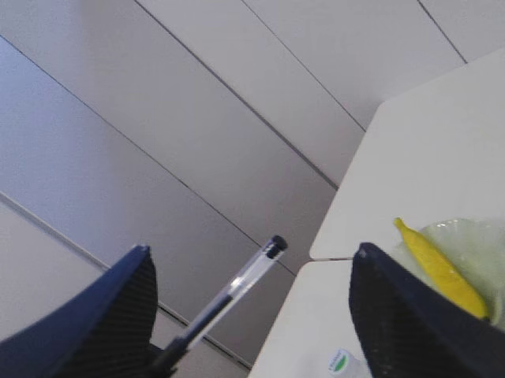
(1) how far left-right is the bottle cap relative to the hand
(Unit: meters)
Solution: Right by 0.103 meters.
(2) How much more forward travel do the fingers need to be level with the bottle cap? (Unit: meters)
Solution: 0.212 meters.
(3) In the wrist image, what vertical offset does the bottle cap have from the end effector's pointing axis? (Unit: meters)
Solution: Down by 0.308 meters.
